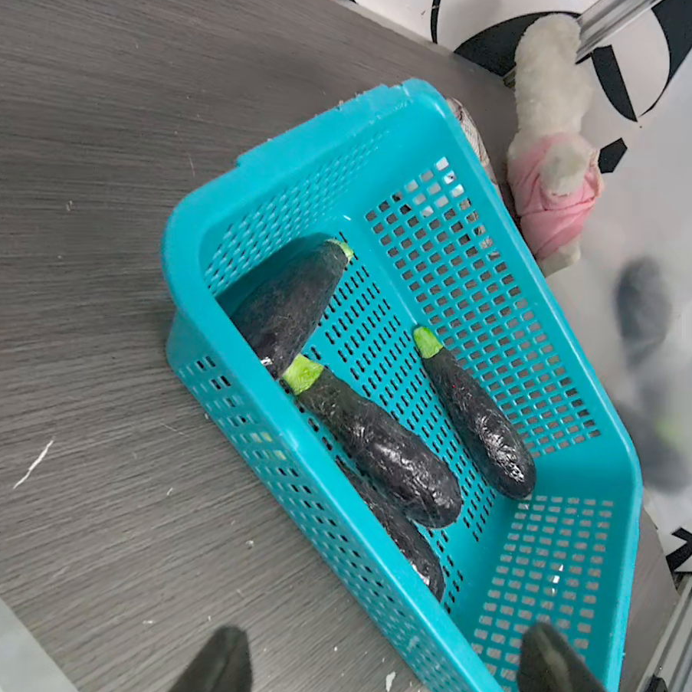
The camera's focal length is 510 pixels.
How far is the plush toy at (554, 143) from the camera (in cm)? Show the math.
Physical span ≈ 8.6 cm
Edges: (508, 148), (585, 140)
Apparent span = √((585 - 508)² + (148 - 140)²) = 77 px
Distance from the camera = focal length × physical span / apparent span = 510 × 8.6 / 77 = 57.0 cm
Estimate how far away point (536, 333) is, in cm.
40.3
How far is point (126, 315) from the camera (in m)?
0.271
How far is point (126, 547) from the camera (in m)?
0.242
